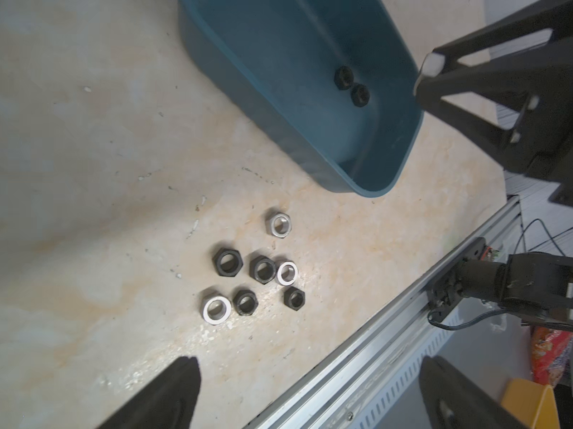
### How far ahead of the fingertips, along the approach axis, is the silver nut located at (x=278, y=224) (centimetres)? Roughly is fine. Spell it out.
sixteen centimetres

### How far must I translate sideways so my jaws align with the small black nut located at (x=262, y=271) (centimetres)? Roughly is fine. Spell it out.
four centimetres to the left

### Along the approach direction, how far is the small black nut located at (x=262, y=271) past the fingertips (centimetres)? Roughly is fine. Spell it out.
thirteen centimetres

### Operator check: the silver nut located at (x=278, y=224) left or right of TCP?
left

